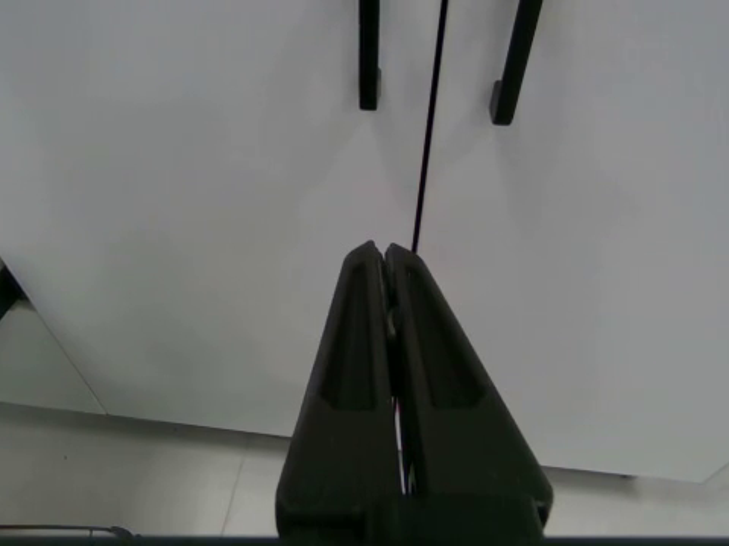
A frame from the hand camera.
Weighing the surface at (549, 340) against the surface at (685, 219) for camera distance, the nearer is the surface at (685, 219).
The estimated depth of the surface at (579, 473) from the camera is 76.3 centimeters.
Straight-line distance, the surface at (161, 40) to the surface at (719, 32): 32.4 centimeters.
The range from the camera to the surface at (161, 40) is 29.6 centimeters.
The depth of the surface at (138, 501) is 67.5 centimeters.
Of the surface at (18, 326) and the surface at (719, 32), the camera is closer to the surface at (719, 32).
